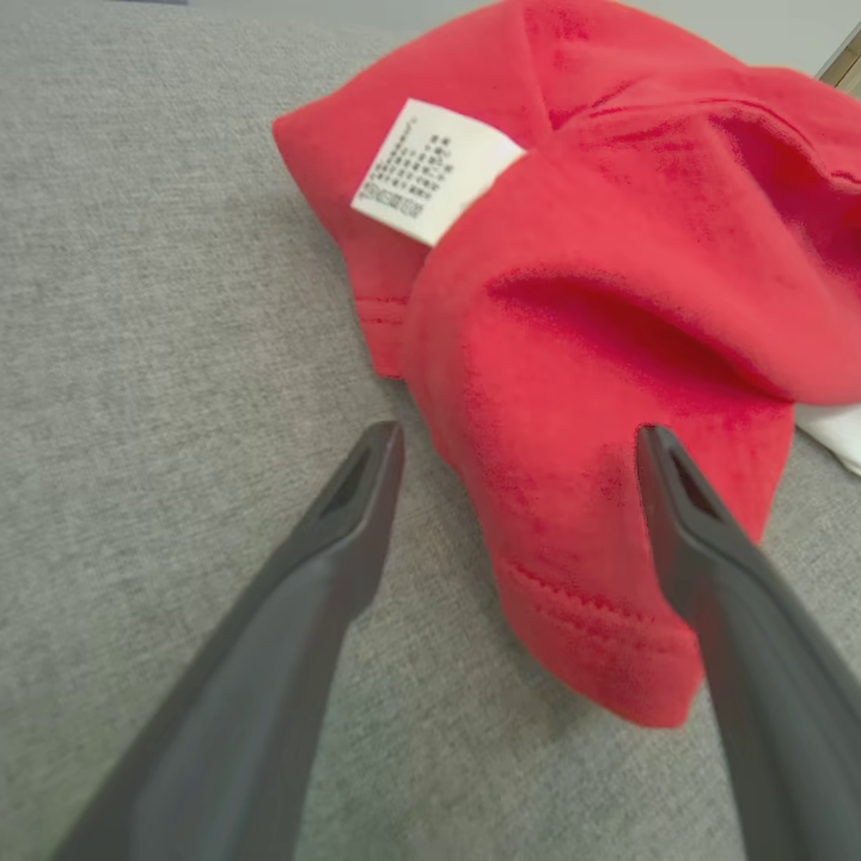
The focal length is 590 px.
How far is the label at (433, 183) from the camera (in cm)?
11.4
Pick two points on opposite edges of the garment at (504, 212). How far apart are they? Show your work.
Real span ~ 12.5 cm
Edge pixels: (346, 85), (790, 441)
Apparent span = sqrt((790 - 346)**2 + (441 - 85)**2) = 569 px
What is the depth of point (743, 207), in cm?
12.1
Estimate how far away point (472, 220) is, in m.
0.102
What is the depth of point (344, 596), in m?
0.077
